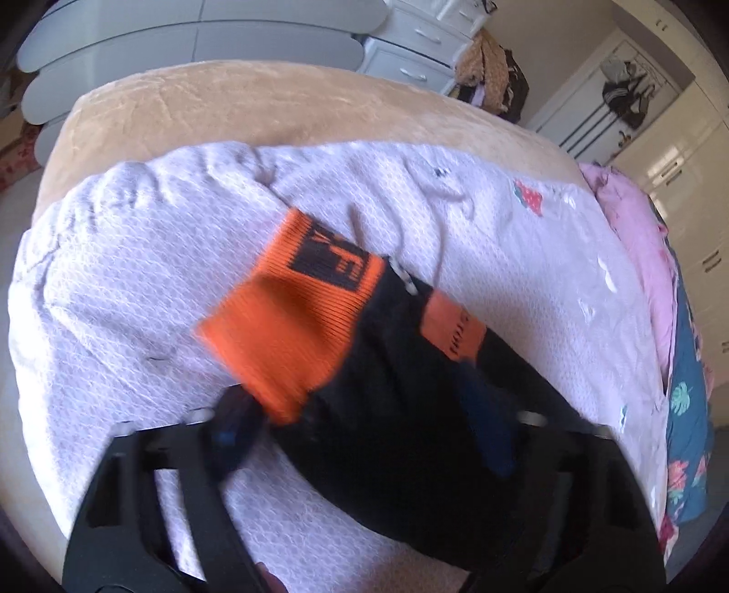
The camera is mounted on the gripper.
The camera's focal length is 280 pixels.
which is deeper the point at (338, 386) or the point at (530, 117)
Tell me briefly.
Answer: The point at (530, 117), by depth.
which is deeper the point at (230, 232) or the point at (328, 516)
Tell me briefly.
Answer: The point at (230, 232), by depth.
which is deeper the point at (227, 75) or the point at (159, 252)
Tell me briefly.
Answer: The point at (227, 75), by depth.
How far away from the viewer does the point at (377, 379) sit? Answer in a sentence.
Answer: Its depth is about 11.9 centimetres.
